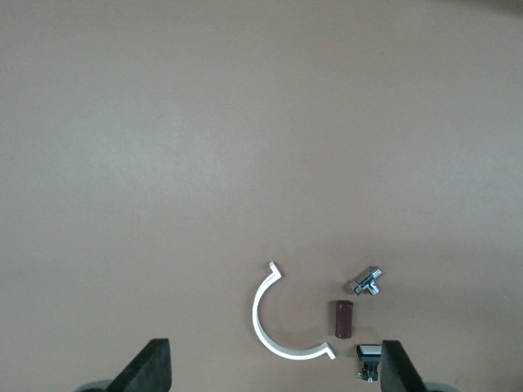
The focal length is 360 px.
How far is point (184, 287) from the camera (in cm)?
61.8
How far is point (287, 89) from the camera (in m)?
0.60
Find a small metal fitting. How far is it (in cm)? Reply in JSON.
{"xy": [365, 283], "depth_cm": 61.8}
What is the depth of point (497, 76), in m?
0.62
